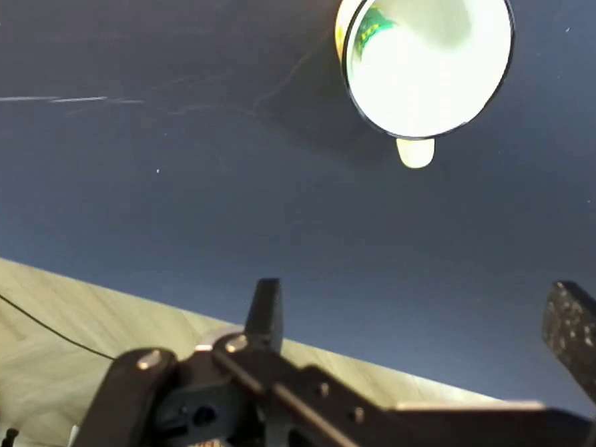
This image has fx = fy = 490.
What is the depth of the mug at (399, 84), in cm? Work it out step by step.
Physical span ≈ 8.9 cm
Opposite edges: (346, 84), (500, 84)
Span in the image = 500 − 346 = 154 px
Distance from the camera = focal length × physical span ÷ span in the image = 490 × 8.9 ÷ 154 = 28.3 cm
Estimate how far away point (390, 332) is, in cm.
49.9
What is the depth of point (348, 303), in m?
0.473
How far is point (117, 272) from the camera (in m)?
0.430
